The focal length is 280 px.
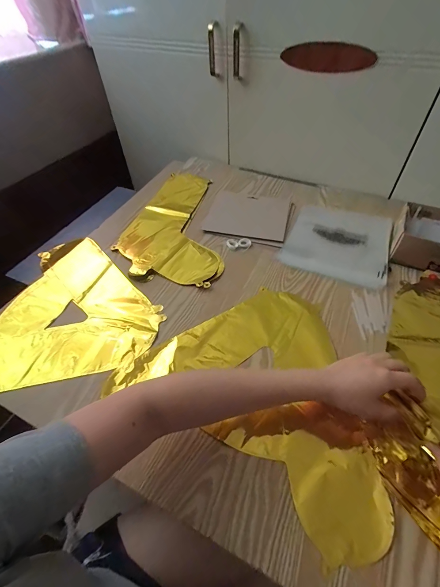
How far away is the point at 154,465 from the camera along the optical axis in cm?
35.9

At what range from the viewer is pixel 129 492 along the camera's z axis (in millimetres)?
559

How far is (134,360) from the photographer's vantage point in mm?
456

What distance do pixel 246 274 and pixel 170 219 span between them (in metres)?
0.253

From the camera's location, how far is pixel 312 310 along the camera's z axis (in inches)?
20.09

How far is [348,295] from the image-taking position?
0.526 m

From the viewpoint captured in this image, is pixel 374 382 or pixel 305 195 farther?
pixel 305 195

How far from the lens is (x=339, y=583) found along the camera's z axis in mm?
288

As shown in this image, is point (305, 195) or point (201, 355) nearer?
point (201, 355)

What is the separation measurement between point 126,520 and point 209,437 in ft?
0.736

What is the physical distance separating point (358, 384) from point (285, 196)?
1.851 feet

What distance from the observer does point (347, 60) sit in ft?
2.096

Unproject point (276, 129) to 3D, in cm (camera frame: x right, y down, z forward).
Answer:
(16.8, -48.9, 84.0)

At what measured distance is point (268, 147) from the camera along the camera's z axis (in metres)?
0.885

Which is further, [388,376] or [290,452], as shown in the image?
[290,452]

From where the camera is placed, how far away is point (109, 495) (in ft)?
1.793

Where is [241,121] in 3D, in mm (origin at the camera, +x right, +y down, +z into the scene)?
(63, -491, 805)

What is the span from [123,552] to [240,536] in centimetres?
20.2

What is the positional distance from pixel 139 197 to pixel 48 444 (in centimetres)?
65.1

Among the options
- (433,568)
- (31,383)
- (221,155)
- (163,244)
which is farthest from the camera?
(221,155)

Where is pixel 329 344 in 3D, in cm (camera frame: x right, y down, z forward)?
(18.2, 8.5, 46.9)

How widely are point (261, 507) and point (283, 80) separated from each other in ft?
2.915

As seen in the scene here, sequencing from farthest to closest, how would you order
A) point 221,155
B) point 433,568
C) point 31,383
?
point 221,155, point 31,383, point 433,568
